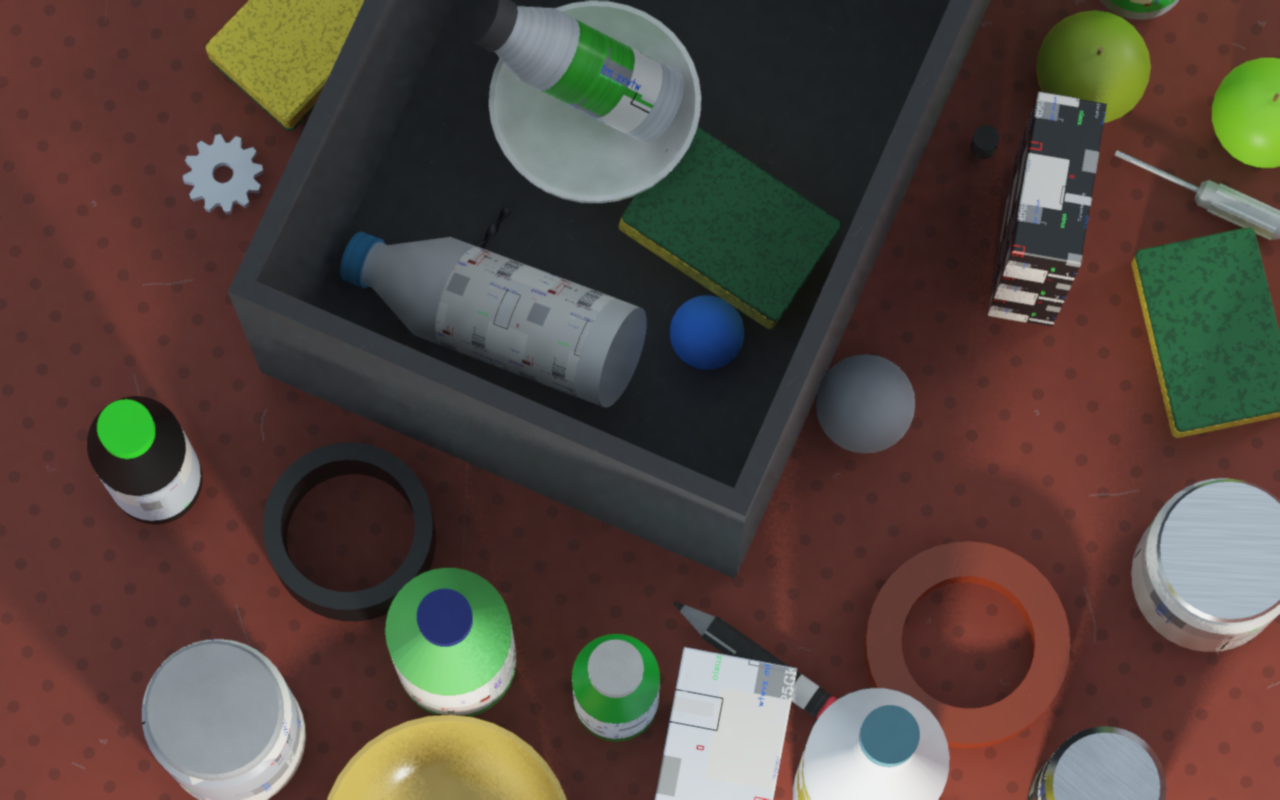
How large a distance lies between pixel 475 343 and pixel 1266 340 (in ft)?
1.494

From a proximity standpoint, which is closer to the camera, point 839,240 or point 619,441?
point 619,441

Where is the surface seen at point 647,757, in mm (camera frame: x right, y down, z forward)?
(4, 204, 2532)

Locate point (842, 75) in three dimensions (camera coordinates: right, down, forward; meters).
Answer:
(0.119, -0.191, 2.605)

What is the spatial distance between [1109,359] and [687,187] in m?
0.268

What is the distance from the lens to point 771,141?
2597mm

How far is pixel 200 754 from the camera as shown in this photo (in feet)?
7.862

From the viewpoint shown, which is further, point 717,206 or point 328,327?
point 717,206

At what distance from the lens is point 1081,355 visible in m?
2.577

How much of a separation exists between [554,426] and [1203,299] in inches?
17.06

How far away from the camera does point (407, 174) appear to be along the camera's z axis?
2593mm

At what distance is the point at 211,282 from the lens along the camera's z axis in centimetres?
258.3

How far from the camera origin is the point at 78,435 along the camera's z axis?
2.566 m

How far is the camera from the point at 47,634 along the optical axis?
254.4 cm

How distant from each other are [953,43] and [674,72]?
202mm

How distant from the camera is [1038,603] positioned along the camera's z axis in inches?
99.40
